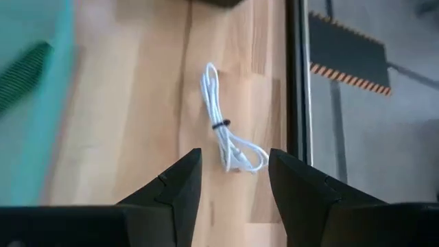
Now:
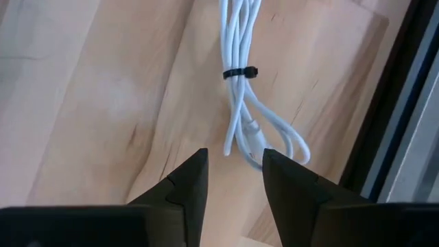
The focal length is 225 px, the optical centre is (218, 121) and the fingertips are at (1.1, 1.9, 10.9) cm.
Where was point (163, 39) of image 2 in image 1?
[170, 113]
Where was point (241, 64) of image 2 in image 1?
[220, 119]
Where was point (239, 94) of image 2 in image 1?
[226, 135]
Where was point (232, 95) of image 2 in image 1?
[220, 137]
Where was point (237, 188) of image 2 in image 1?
[236, 192]
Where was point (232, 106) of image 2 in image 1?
[223, 143]
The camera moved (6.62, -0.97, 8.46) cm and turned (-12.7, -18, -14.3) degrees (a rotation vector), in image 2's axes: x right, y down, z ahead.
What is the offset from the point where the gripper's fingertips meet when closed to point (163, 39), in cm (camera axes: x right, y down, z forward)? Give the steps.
In image 1: (170, 113)
Lens distortion: small
With the camera's turn undone = (170, 113) rotated by (12.7, 18, 14.3) degrees = (251, 59)
Parallax in x = 251 - 163 = 88 px
Pixels from centre = 251 - 218 = 33 px
Depth = (focal length * move right - pixels from centre * move ahead) / parallax = (225 * 6.62 - 33 * 8.46) / 88 = (1489.5 - 279.18) / 88 = 1210.32 / 88 = 13.8 cm
Right of the camera = (x - centre x) * depth / focal length = (163 - 218) * 13.8 / 225 = -3.4 cm
Down from the camera = (y - centre y) * depth / focal length = (39 - 121) * 13.8 / 225 = -5.0 cm
Offset = (right, down, depth) - fingertips = (-3.4, -5.0, 13.8) - (1.1, 1.9, 10.9) = (-4.5, -6.9, 2.9) cm
Would the fingertips close on that exact spot? no
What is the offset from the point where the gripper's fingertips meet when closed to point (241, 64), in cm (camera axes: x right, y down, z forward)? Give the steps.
In image 1: (220, 119)
Lens distortion: small
With the camera's turn undone = (220, 119) rotated by (12.7, 18, 14.3) degrees = (301, 77)
Parallax in x = 301 - 241 = 60 px
Pixels from centre = 301 - 218 = 83 px
Depth = (focal length * move right - pixels from centre * move ahead) / parallax = (225 * 6.62 - 83 * 8.46) / 60 = (1489.5 - 702.18) / 60 = 787.32 / 60 = 13.1 cm
Right of the camera = (x - centre x) * depth / focal length = (241 - 218) * 13.1 / 225 = 1.3 cm
Down from the camera = (y - centre y) * depth / focal length = (64 - 121) * 13.1 / 225 = -3.3 cm
Offset = (right, down, depth) - fingertips = (1.3, -3.3, 13.1) - (1.1, 1.9, 10.9) = (0.2, -5.2, 2.2) cm
Would the fingertips close on that exact spot? no
